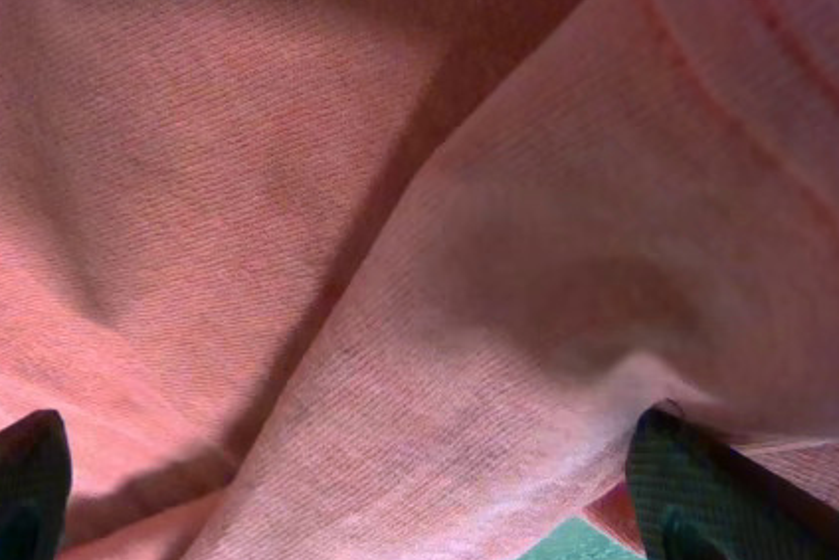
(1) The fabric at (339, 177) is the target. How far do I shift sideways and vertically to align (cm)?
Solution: left by 0.1 centimeters, up by 4.1 centimeters
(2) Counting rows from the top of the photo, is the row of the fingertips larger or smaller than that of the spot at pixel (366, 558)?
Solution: smaller
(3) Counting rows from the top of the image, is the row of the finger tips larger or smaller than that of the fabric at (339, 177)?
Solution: larger
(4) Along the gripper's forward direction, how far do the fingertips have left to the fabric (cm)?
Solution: about 1.0 centimeters
